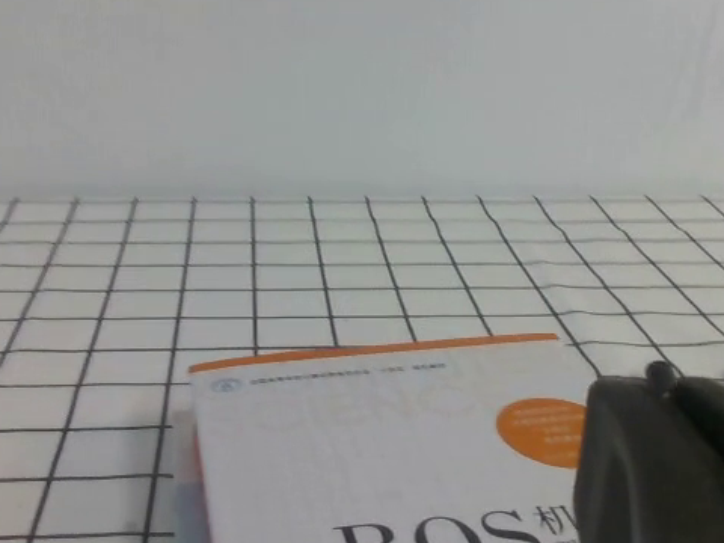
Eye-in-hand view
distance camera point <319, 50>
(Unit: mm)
697 millimeters, roughly.
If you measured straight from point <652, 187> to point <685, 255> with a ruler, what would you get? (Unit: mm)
I'd say 122 millimeters.
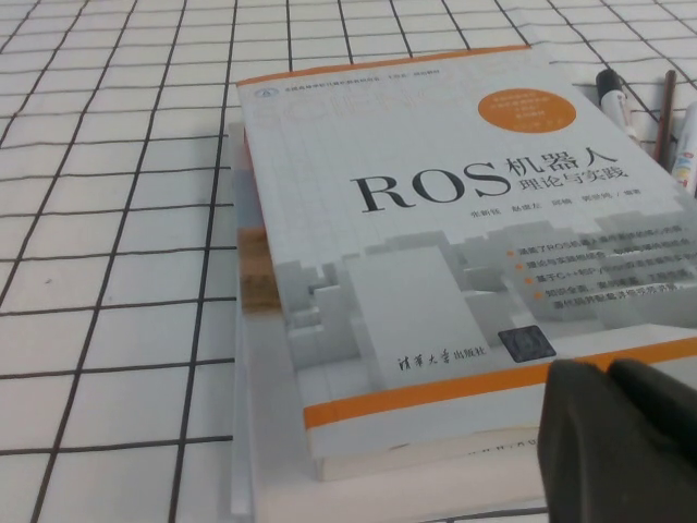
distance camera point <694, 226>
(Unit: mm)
277 millimeters, roughly.
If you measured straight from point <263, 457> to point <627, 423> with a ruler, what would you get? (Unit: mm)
I'd say 180 millimeters.
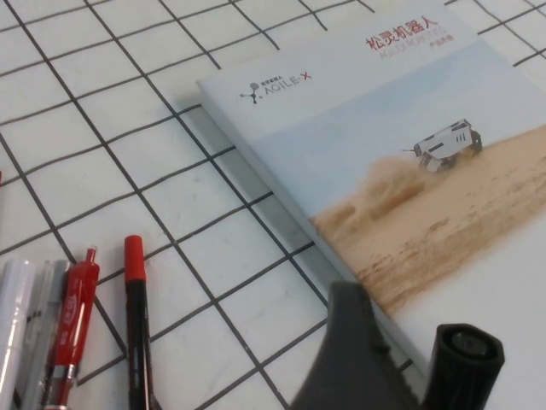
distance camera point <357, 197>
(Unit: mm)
287 millimeters, roughly.
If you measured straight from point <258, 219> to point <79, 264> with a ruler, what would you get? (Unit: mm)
I'd say 96 millimeters.
